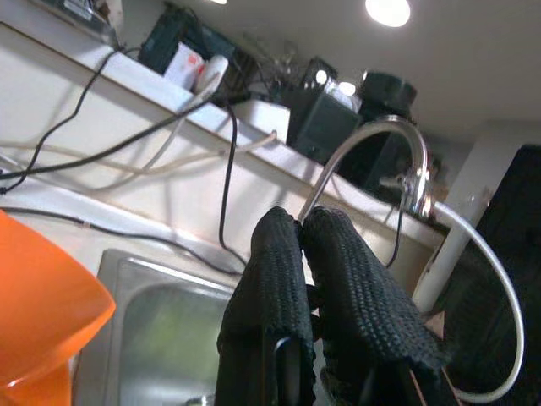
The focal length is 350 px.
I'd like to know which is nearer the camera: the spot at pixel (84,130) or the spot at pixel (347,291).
spot at pixel (347,291)
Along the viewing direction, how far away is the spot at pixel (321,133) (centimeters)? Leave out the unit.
69.6
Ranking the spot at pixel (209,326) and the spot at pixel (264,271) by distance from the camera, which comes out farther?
spot at pixel (209,326)
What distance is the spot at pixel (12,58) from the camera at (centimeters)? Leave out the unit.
41.9
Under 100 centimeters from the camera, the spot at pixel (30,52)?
Yes.
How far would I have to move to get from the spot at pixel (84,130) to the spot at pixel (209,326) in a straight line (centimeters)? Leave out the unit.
32.7
